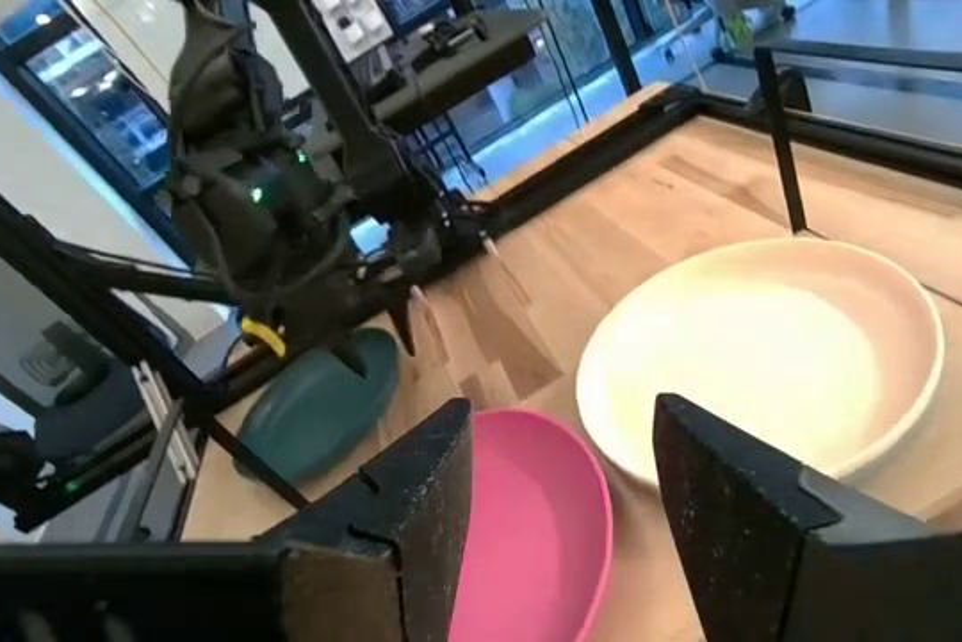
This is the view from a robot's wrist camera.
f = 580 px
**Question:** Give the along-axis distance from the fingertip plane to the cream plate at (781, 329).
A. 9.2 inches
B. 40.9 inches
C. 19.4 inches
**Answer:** A

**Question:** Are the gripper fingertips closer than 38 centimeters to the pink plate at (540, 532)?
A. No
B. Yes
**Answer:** B

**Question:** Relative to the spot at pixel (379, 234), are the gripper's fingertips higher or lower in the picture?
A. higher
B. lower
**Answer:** B

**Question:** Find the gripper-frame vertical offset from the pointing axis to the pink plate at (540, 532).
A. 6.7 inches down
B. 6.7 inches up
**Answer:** A

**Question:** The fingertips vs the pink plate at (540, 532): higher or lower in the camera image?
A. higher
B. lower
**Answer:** A

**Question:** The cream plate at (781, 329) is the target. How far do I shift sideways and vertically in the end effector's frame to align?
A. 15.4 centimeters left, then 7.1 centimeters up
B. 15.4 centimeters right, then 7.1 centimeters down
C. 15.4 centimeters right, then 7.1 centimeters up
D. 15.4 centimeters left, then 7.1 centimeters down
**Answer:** B

